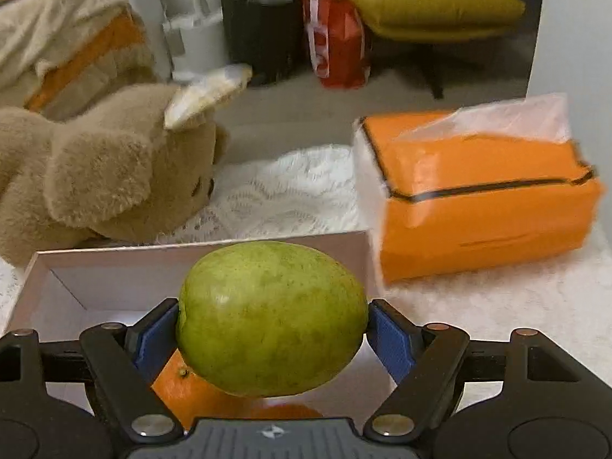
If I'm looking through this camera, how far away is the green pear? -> 109mm
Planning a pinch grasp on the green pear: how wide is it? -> 59mm
